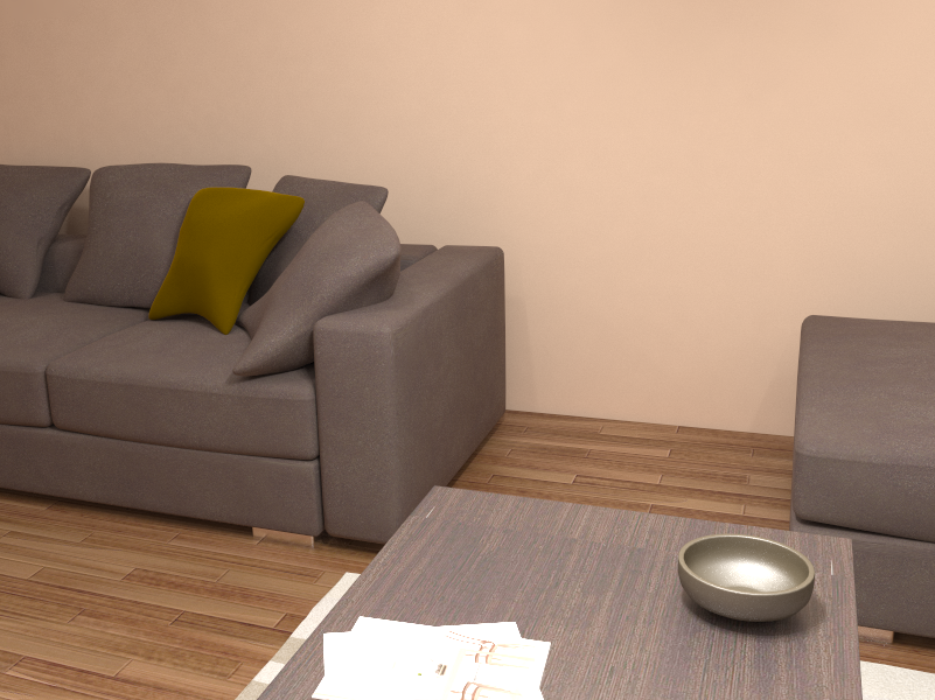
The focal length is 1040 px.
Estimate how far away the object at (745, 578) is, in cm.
179.4
